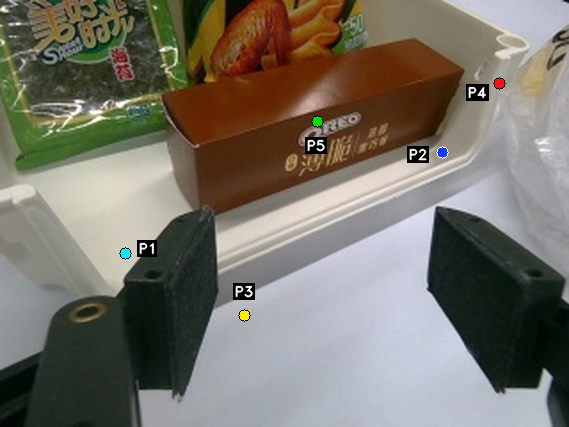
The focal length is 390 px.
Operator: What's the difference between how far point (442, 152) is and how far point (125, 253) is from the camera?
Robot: 2.2 inches.
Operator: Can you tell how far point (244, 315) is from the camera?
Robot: 7.1 inches.
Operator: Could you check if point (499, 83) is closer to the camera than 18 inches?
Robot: Yes.
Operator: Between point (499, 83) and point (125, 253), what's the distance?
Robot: 8.8 inches.
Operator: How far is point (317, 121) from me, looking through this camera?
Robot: 8.1 inches.
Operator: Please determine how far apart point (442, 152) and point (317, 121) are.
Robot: 3.9 inches.
